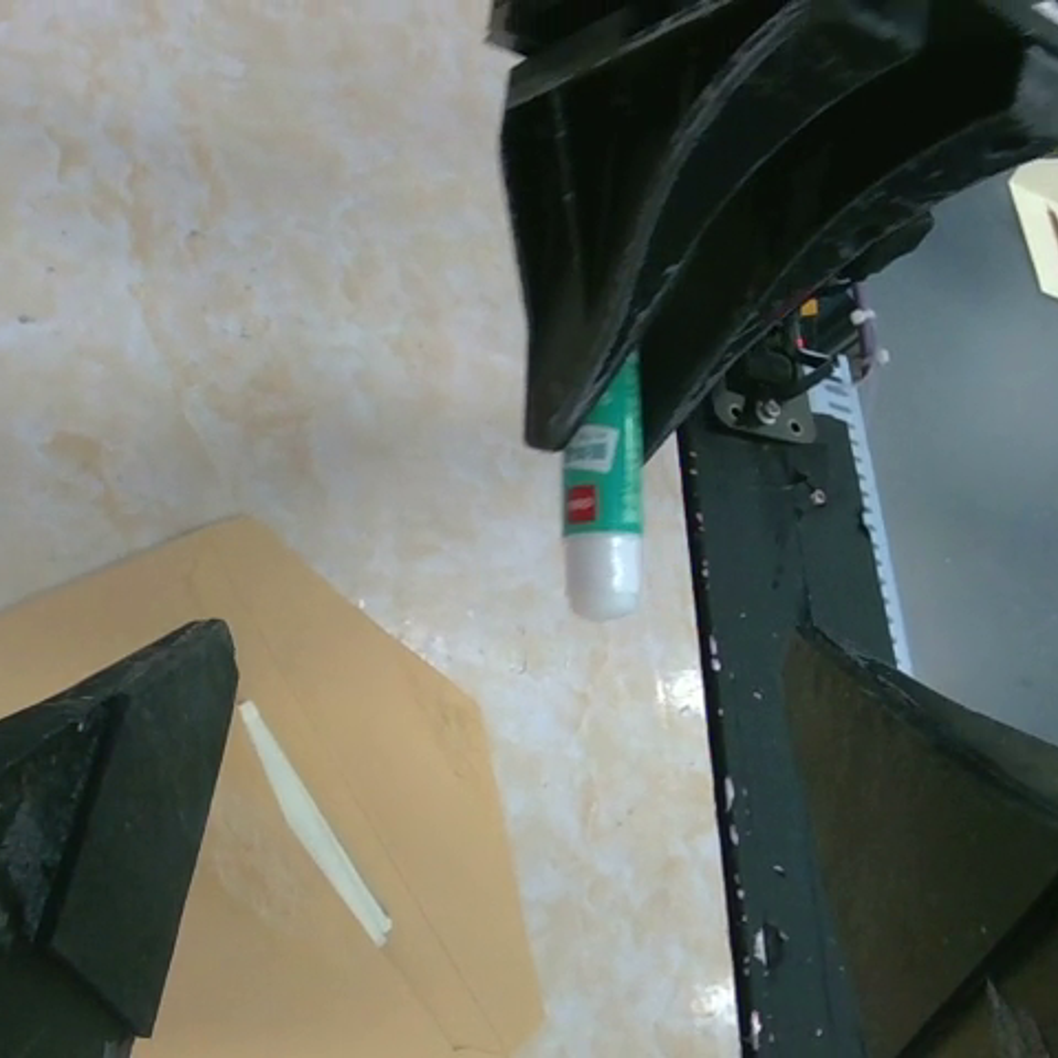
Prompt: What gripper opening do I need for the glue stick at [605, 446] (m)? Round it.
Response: 0.02 meters

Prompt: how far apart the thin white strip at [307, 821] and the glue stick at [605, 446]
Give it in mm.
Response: 189 millimeters

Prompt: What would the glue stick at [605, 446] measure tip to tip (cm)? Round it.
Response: 5 centimeters

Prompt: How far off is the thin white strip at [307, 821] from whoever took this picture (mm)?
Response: 334 millimeters

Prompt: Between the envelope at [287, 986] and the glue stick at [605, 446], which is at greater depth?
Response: The envelope

